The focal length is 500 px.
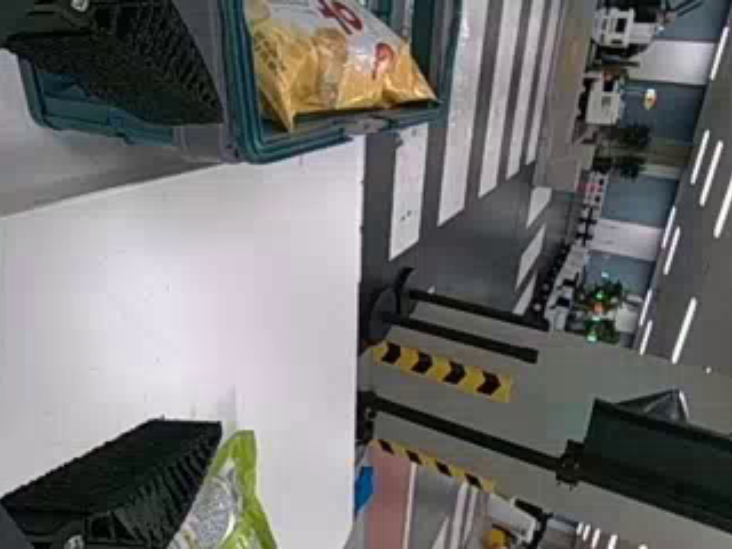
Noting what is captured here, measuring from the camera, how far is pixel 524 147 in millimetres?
5370

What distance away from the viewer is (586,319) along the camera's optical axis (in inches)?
397.52

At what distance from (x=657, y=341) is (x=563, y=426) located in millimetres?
8785

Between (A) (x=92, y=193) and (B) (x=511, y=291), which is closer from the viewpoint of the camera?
(A) (x=92, y=193)

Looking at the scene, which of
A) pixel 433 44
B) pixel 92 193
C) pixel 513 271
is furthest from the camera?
pixel 513 271

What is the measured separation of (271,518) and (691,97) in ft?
48.37

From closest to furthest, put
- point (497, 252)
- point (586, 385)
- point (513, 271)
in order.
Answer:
point (586, 385) < point (497, 252) < point (513, 271)

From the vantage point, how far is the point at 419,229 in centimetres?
305.9

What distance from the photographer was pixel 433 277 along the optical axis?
139.12 inches

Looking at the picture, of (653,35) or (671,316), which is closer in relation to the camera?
(653,35)

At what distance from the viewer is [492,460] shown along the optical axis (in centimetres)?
267.2

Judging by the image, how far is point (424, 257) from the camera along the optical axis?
3266mm

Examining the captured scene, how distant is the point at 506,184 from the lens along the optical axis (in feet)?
16.23

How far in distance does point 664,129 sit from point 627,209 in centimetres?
224.5

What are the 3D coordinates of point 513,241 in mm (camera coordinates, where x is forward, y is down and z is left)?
(6034, -413, -1839)

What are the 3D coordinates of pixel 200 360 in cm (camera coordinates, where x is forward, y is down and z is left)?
(50.0, 8.4, 16.0)

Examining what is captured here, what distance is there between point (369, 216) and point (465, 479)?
160.2 centimetres

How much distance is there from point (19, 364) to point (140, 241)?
11.7 centimetres

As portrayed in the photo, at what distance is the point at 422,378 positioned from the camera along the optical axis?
9.135 feet

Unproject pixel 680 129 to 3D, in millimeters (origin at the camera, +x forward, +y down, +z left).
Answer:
(12082, -3773, -8141)

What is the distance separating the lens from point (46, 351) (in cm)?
36.3

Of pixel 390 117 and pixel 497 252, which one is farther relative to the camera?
pixel 497 252

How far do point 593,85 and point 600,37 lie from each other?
73.2 cm
